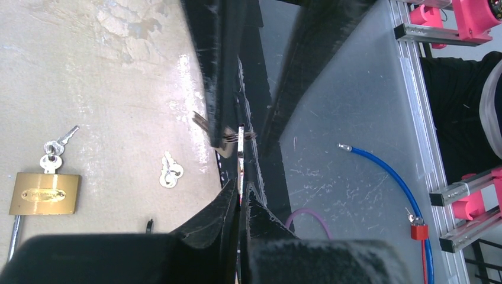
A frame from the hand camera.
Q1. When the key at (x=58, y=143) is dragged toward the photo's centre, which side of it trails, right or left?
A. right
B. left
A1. B

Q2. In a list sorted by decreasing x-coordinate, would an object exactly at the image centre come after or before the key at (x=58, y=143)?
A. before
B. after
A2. A

